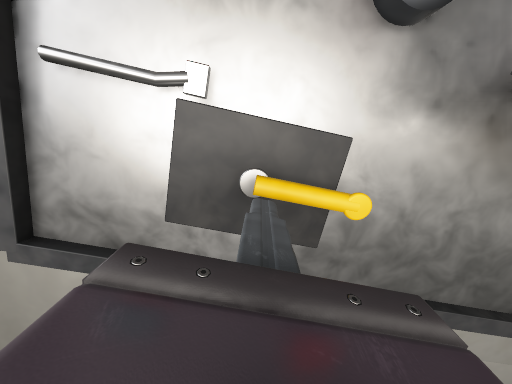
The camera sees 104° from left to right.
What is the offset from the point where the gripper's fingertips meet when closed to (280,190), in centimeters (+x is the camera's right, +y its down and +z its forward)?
(2.3, -2.0, 5.2)

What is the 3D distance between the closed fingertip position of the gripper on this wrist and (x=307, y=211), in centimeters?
11.3

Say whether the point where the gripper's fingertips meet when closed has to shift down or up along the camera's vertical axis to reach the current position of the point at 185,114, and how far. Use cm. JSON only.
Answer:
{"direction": "up", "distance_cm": 11.0}

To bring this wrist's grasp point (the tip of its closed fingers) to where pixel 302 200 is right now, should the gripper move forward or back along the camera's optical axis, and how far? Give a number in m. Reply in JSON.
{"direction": "forward", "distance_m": 0.057}

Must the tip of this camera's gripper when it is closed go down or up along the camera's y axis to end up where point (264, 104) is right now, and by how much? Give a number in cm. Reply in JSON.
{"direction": "up", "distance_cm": 14.1}

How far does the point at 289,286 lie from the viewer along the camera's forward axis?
0.067 metres

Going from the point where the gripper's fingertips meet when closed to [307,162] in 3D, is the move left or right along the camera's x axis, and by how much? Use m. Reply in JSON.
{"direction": "right", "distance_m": 0.061}

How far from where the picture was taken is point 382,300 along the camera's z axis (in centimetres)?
6.9

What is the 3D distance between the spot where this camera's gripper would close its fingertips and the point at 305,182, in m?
0.105

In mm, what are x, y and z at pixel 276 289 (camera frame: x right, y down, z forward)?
(7, 31, 64)

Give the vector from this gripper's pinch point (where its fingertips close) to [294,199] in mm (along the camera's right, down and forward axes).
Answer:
(41, -9, 57)

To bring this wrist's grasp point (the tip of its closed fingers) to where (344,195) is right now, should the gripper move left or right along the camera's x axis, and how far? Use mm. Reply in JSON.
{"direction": "right", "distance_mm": 103}

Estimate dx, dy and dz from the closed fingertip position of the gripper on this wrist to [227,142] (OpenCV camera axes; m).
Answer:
(-0.041, -0.079, 0.064)

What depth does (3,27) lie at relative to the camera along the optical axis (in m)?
0.242

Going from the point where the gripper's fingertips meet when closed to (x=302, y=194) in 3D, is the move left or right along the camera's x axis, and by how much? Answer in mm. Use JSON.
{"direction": "right", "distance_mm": 50}

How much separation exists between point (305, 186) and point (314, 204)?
2.5cm

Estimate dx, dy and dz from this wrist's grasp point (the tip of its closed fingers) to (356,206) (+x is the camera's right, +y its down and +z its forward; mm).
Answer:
(117, 0, 60)

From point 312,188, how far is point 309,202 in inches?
0.68

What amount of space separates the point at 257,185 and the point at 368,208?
0.459 ft

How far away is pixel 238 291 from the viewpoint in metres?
0.060
